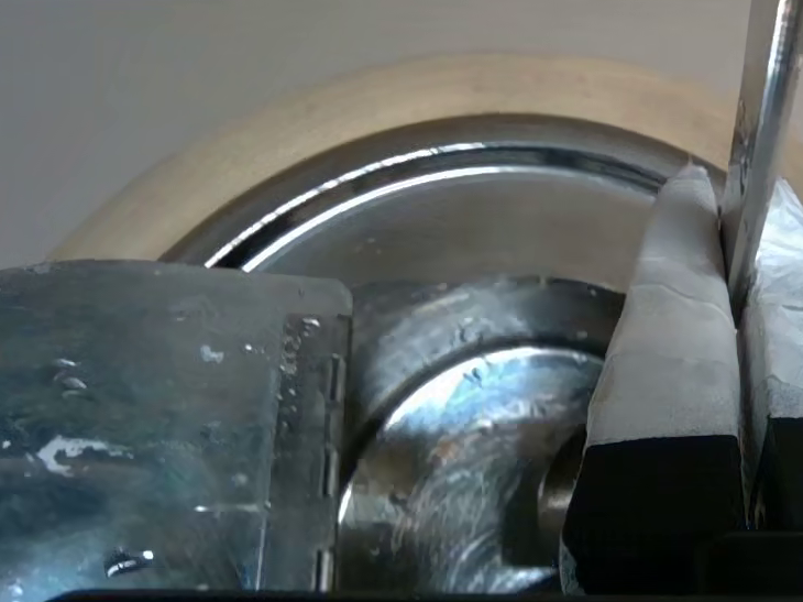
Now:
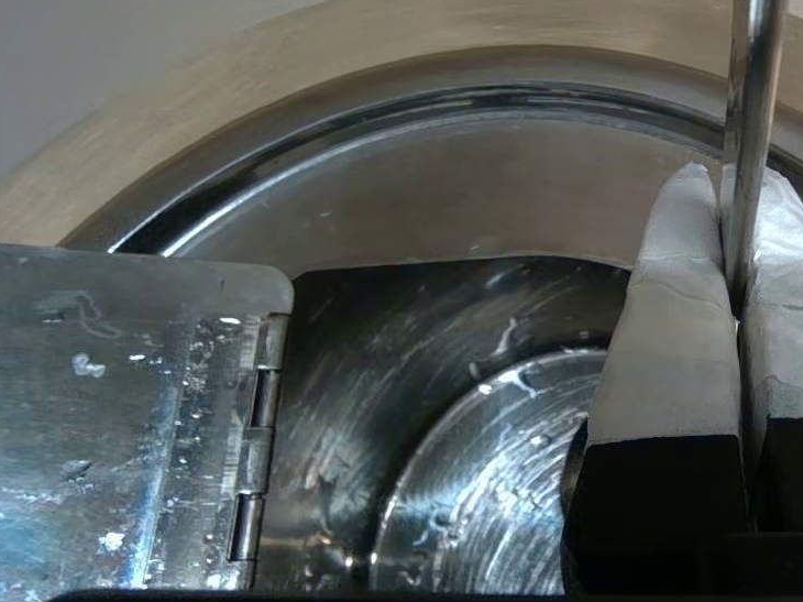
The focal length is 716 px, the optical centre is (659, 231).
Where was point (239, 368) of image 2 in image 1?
[319, 356]
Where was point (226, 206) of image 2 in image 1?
[293, 231]
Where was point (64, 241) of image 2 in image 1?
[163, 258]
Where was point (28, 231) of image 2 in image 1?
[128, 249]
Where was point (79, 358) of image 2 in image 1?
[204, 347]
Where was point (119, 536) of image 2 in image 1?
[244, 478]
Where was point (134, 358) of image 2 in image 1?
[245, 348]
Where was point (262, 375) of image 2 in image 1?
[335, 362]
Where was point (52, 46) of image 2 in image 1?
[123, 90]
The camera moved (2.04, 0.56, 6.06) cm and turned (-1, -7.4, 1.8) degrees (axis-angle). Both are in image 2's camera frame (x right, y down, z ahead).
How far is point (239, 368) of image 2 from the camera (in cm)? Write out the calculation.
Match in image 1: (319, 356)
Lens distortion: small
Corrected for the turn = (319, 356) rotated by (1, 7.4, -1.8) degrees = (431, 346)
Parallax in x = 431 − 239 = 192 px
Pixels from centre = 431 − 659 = -228 px
Depth = (focal length × move right − pixels from centre × move ahead) ÷ parallax = (716 × 2.04 − (-228) × 6.06) ÷ 192 = (1460.64 − (-1381.68)) ÷ 192 = 2842.32 ÷ 192 = 14.8 cm
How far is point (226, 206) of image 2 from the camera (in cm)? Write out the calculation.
Match in image 1: (293, 231)
Lens distortion: small
Corrected for the turn = (293, 231) rotated by (1, 7.4, -1.8) degrees = (403, 228)
Parallax in x = 403 − 226 = 177 px
Pixels from centre = 403 − 659 = -256 px
Depth = (focal length × move right − pixels from centre × move ahead) ÷ parallax = (716 × 2.04 − (-256) × 6.06) ÷ 177 = (1460.64 − (-1551.36)) ÷ 177 = 3012 ÷ 177 = 17.0 cm
